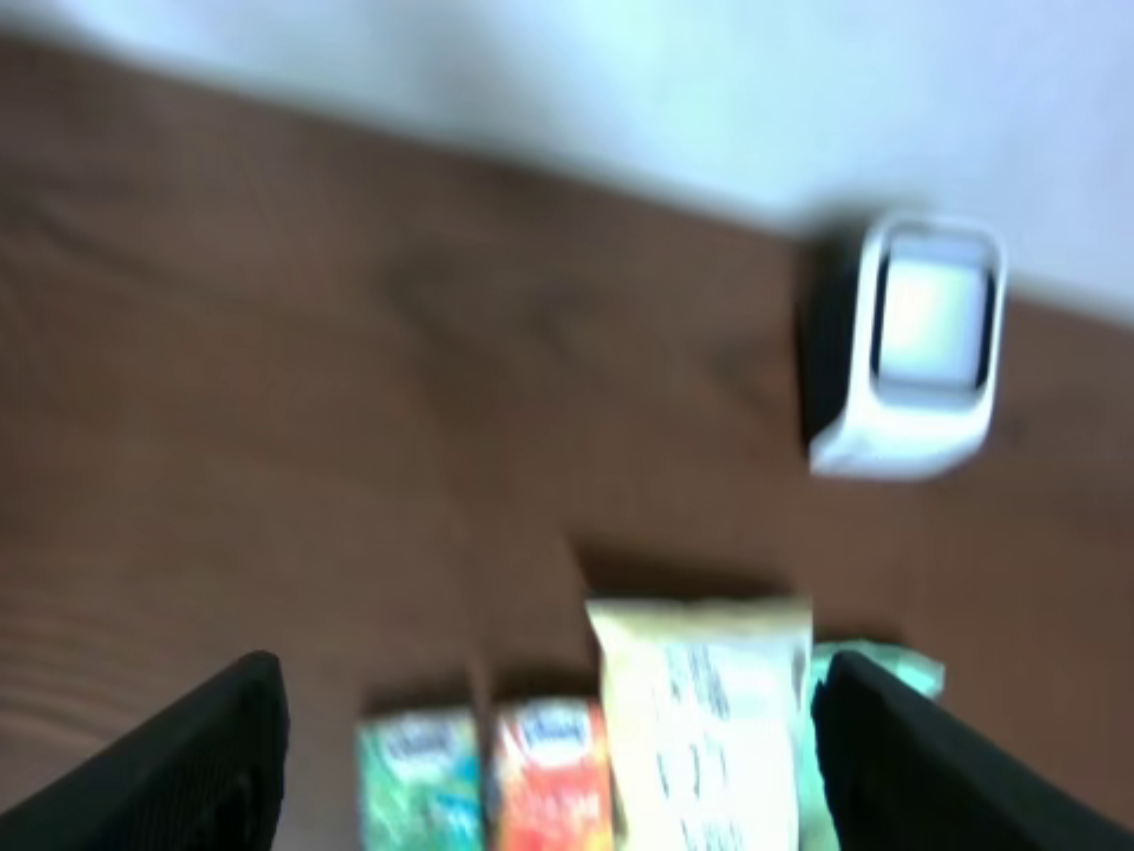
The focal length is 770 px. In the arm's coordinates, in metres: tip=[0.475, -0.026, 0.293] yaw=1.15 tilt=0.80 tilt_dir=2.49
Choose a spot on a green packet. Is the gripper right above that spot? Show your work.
Green packet: at (416, 748)
Where the gripper would land: (398, 679)
Error right in the image ≈ 0.009 m
Error up in the image ≈ -0.029 m
Image right, in the arm's axes = (cos(yaw), sin(yaw)) = (cos(1.15), sin(1.15)) = (0.408, 0.913)
Image up, in the arm's axes = (-sin(yaw), cos(yaw)) = (-0.913, 0.408)
Move = error right × image right + error up × image up = 0.009 × (0.408, 0.913) + (-0.029) × (-0.913, 0.408) = (0.030, -0.004) m
New position = tip + move = (0.475, -0.026) + (0.030, -0.004) = (0.505, -0.030) m
Length of the move = √(0.030² + (-0.004)²) = 0.030 m
Lined up (within 0.02 m)? 0.030 ≥ 0.02, so no
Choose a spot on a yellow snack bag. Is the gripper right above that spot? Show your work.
Yellow snack bag: at (707, 660)
Where the gripper would land: (398, 679)
Error right in the image ≈ 0.132 m
Error up in the image ≈ 0.010 m
Image right, in the arm's axes = (cos(yaw), sin(yaw)) = (cos(1.15), sin(1.15)) = (0.408, 0.913)
Image up, in the arm's axes = (-sin(yaw), cos(yaw)) = (-0.913, 0.408)
Move = error right × image right + error up × image up = 0.132 × (0.408, 0.913) + 0.010 × (-0.913, 0.408) = (0.045, 0.125) m
New position = tip + move = (0.475, -0.026) + (0.045, 0.125) = (0.520, 0.099) m
Length of the move = √(0.045² + 0.125²) = 0.133 m
Lined up (within 0.02 m)? 0.133 ≥ 0.02, so no
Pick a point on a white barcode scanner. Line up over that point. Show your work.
White barcode scanner: at (901, 322)
Where the gripper would land: (398, 679)
Error right in the image ≈ 0.240 m
Error up in the image ≈ 0.180 m
Image right, in the arm's axes = (cos(yaw), sin(yaw)) = (cos(1.15), sin(1.15)) = (0.408, 0.913)
Image up, in the arm's axes = (-sin(yaw), cos(yaw)) = (-0.913, 0.408)
Move = error right × image right + error up × image up = 0.240 × (0.408, 0.913) + 0.180 × (-0.913, 0.408) = (-0.066, 0.293) m
New position = tip + move = (0.475, -0.026) + (-0.066, 0.293) = (0.409, 0.267) m
Length of the move = √((-0.066)² + 0.293²) = 0.300 m
Lined up before moving (within 0.02 m)? 0.300 ≥ 0.02, so no
